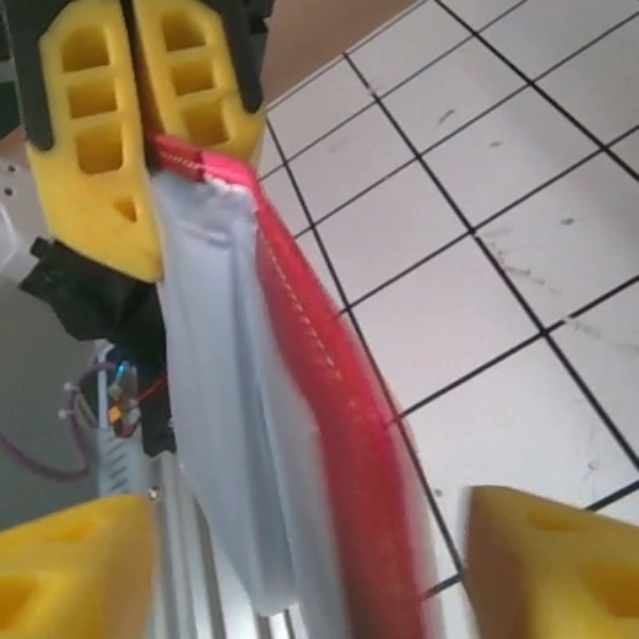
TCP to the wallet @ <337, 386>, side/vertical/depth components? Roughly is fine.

0.00 m to the right / 0.03 m up / 0.01 m back

